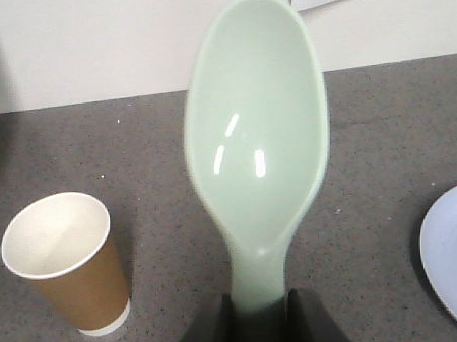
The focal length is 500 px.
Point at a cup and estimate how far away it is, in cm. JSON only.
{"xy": [58, 246], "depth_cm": 46.7}
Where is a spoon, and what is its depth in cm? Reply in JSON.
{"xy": [257, 109], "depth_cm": 14.2}
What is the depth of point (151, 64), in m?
0.717
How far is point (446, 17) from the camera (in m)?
0.729
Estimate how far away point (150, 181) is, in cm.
63.1
